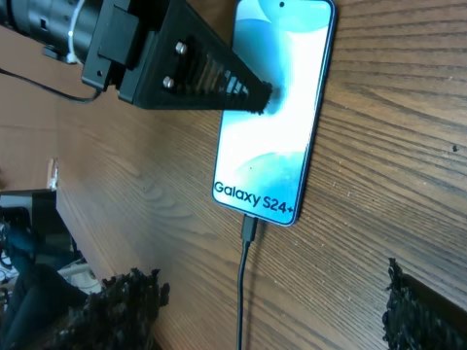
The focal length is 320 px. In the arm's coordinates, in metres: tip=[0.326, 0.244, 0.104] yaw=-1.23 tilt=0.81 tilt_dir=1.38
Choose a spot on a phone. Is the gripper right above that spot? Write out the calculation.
Phone: at (284, 28)
Going straight down, the gripper lands at: (411, 228)
Error right in the image ≈ -0.085 m
Error up in the image ≈ 0.130 m
Image right, in the arm's axes = (cos(yaw), sin(yaw)) = (cos(-1.23), sin(-1.23)) = (0.334, -0.942)
Image up, in the arm's axes = (-sin(yaw), cos(yaw)) = (0.942, 0.334)
Move = error right × image right + error up × image up = -0.085 × (0.334, -0.942) + 0.130 × (0.942, 0.334) = (0.094, 0.123) m
Goal = tip + move = (0.326, 0.244) + (0.094, 0.123) = (0.420, 0.367) m
Distance to move = √(0.094² + 0.123²) = 0.155 m
Lined up (within 0.02 m)? 0.155 ≥ 0.02, so no
